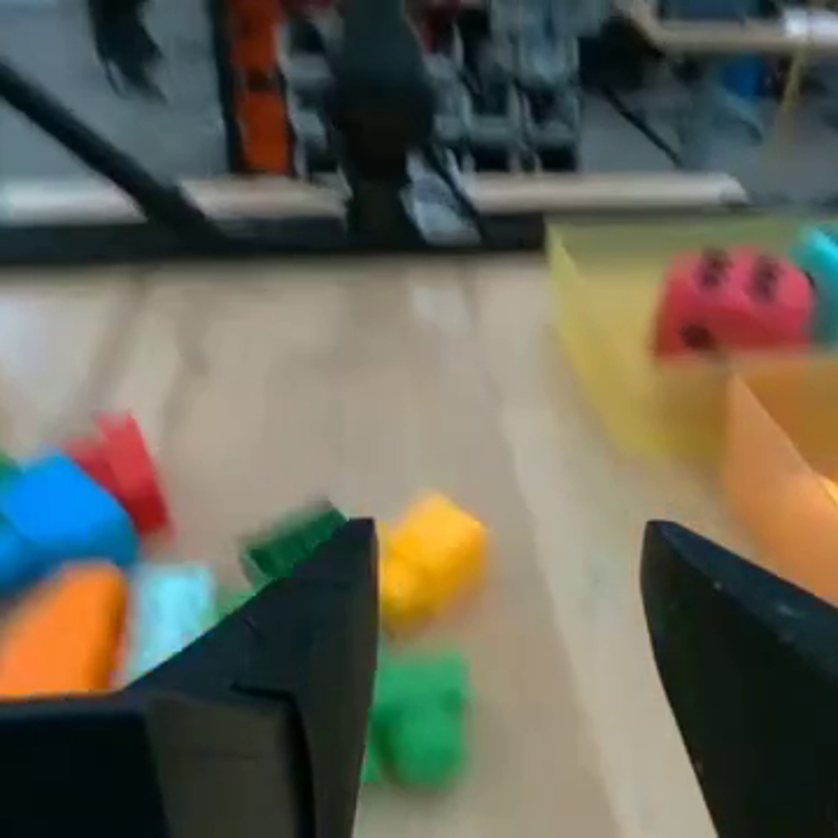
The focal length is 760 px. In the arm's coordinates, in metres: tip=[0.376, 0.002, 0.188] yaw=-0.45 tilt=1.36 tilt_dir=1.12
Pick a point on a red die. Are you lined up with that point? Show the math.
Red die: pixel (734, 299)
Spot straight below the gripper: below the picture
Error right in the picture ≈ 0.144 m
Error up in the picture ≈ 0.296 m
Picture right, in the arm's axes = (cos(yaw), sin(yaw)) = (cos(-0.45), sin(-0.45)) = (0.900, -0.435)
Picture up, in the arm's axes = (-sin(yaw), cos(yaw)) = (0.435, 0.900)
Move = error right * picture right + error up * picture up = 0.144 * (0.900, -0.435) + 0.296 * (0.435, 0.900) = (0.258, 0.204) m
Target = tip + move = (0.376, 0.002) + (0.258, 0.204) = (0.634, 0.206) m
Distance to move = sqrt(0.258^2 + 0.204^2) = 0.329 m
Lined up (within 0.02 m)? 0.329 >= 0.02, so no
